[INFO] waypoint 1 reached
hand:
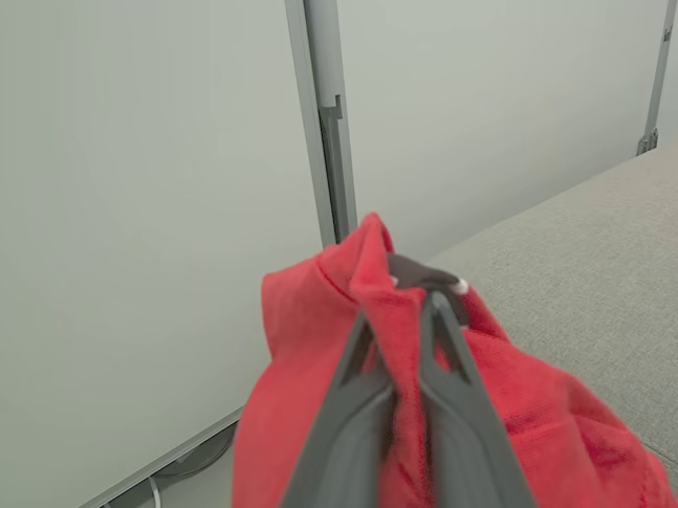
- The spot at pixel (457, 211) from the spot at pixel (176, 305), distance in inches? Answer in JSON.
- {"result_in": 21.4}
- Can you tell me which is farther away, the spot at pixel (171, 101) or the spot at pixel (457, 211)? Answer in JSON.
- {"result": "spot at pixel (457, 211)"}
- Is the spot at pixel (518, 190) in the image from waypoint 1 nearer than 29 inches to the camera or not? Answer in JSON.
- {"result": false}
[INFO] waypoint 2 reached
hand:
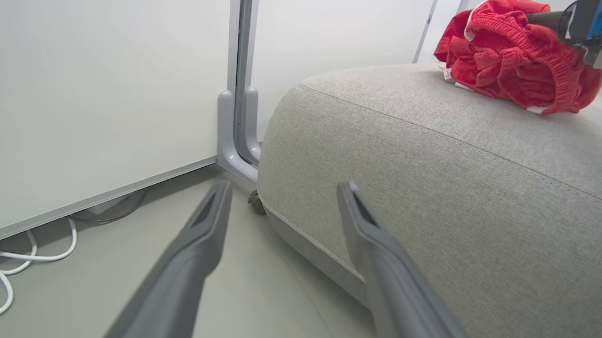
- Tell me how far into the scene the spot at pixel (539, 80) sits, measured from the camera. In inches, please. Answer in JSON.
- {"result_in": 12.0}
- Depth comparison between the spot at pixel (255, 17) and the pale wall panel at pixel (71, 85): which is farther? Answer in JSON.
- {"result": "spot at pixel (255, 17)"}
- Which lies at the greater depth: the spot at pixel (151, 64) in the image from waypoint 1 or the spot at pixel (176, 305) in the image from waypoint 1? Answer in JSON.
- {"result": "spot at pixel (176, 305) in the image from waypoint 1"}
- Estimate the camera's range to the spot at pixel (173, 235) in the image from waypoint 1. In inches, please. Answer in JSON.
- {"result_in": 25.9}
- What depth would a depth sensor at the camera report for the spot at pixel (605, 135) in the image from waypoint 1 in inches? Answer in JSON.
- {"result_in": 48.0}
